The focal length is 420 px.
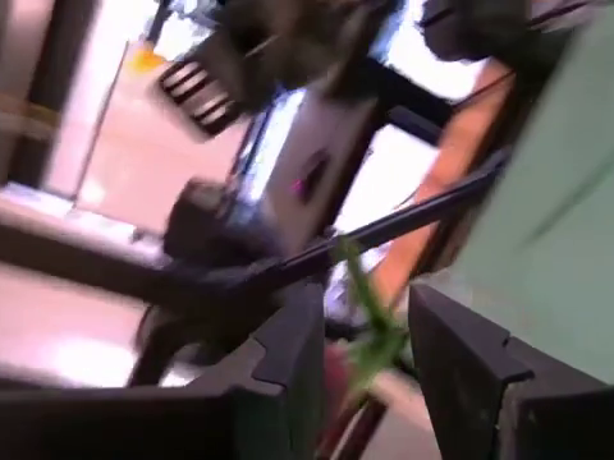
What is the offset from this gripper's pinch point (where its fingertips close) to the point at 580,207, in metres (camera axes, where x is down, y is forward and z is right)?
(-0.038, 0.229, 0.216)

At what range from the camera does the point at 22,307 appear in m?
2.800

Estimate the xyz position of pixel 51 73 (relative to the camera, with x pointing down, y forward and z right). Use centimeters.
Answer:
(-103.7, 284.4, -168.3)

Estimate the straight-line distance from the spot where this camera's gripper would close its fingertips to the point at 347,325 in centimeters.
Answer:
35.8

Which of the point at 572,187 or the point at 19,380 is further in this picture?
the point at 19,380

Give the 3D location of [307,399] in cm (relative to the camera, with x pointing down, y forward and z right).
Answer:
(3.0, 7.3, 0.0)

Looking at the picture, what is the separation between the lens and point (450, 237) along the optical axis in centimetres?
47.5

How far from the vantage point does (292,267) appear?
0.418m

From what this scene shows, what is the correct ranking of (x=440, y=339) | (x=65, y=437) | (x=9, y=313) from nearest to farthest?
(x=65, y=437), (x=440, y=339), (x=9, y=313)

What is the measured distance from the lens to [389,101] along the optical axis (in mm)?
772

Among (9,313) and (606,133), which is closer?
(606,133)

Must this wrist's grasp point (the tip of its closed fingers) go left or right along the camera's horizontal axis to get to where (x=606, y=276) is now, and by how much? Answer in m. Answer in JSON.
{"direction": "right", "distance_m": 0.211}

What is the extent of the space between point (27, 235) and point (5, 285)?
3160mm

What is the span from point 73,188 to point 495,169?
3.212m

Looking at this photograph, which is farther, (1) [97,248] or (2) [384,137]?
(2) [384,137]

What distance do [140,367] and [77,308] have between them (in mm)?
2992

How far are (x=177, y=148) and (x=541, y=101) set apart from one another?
275.9 cm

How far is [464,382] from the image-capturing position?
0.232 ft

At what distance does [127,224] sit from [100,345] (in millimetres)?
825

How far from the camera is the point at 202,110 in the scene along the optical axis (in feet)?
1.013

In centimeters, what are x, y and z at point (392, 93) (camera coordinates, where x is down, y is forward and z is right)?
(-25.5, 76.7, 16.0)

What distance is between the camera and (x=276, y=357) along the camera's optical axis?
2.60 inches

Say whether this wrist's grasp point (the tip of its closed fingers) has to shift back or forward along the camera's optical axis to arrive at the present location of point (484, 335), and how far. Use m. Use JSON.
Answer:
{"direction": "back", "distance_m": 0.035}

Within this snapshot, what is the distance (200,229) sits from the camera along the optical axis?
6.843 feet

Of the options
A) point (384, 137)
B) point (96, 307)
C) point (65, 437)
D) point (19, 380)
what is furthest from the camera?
point (96, 307)

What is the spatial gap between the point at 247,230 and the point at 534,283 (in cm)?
184.2

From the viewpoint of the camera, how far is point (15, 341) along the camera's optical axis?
247.4cm
